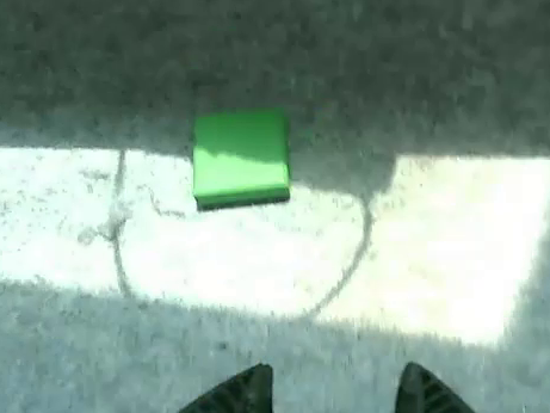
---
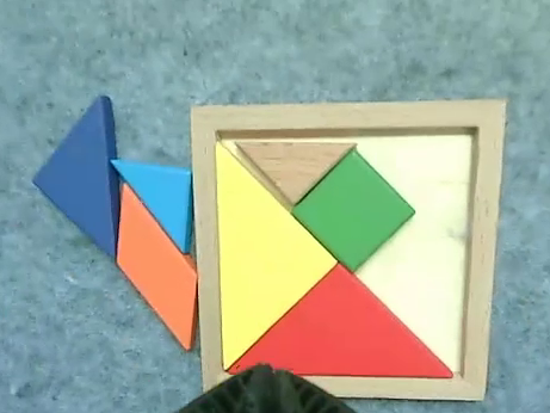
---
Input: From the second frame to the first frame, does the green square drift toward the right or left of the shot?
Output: left
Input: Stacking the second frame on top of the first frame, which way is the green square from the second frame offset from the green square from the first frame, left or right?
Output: right
